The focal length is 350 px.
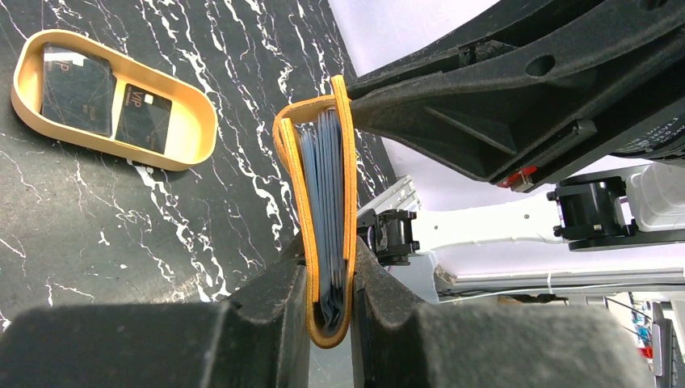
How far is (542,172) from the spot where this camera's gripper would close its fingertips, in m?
0.104

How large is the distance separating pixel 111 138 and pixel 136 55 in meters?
0.120

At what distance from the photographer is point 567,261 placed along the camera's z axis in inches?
28.02

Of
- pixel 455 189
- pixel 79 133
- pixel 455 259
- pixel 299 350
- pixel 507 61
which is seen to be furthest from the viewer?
pixel 455 259

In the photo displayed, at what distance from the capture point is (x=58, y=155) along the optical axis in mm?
344

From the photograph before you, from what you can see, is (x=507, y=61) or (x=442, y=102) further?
(x=442, y=102)

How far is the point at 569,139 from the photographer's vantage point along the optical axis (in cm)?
14.2

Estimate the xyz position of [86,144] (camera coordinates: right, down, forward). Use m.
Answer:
(-0.252, -0.053, 0.348)

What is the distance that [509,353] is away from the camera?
0.030 meters

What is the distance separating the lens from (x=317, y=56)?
0.696m

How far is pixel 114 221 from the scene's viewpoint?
1.211ft

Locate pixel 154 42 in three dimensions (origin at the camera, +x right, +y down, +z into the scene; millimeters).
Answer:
(-234, -200, 445)

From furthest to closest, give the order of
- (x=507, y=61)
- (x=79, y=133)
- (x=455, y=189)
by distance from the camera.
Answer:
1. (x=455, y=189)
2. (x=79, y=133)
3. (x=507, y=61)

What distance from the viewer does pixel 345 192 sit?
103 millimetres

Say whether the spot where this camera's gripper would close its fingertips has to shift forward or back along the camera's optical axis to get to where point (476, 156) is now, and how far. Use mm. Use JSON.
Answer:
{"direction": "forward", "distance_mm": 25}

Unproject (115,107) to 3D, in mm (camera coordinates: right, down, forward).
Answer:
(-247, -101, 388)

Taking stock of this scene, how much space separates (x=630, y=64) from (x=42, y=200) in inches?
17.19

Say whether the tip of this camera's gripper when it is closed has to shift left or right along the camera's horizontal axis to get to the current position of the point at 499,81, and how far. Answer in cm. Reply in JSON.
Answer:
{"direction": "right", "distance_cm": 6.4}

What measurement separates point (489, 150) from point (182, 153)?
14.83 inches

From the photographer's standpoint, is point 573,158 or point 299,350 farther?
point 573,158

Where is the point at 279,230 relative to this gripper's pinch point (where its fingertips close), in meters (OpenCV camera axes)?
(-0.085, 0.033, 0.383)

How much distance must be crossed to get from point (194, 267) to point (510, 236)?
1.346ft

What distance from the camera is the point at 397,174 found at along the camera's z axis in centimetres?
85.5

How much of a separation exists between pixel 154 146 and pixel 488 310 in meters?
0.447

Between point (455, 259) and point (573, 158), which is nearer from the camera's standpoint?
point (573, 158)

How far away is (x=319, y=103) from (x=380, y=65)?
0.730 meters

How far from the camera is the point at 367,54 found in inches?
31.05
